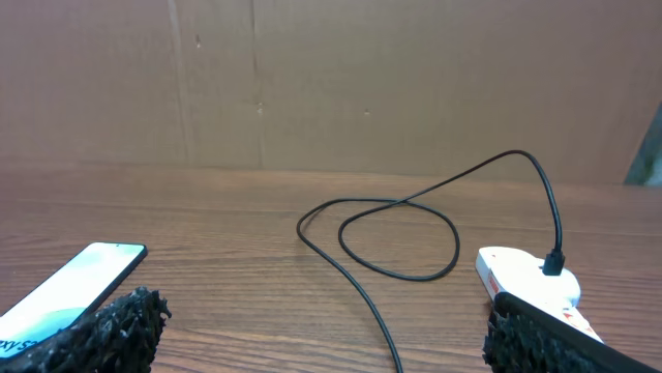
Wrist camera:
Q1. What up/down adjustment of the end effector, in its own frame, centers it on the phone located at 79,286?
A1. down by 0.168 metres

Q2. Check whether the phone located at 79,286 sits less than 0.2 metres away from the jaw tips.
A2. no

